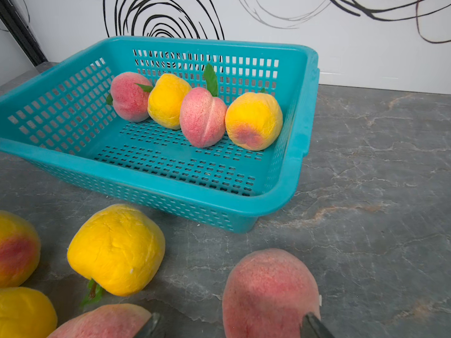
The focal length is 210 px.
(1) Are both of these false from the camera's view: 'the pink peach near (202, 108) is right of the gripper' and 'the gripper is left of the pink peach'?
Solution: yes
(2) Which way should a virtual pan shift the view, left or right, so that the teal basket near (52, 123) drifts toward the centre?
Solution: left
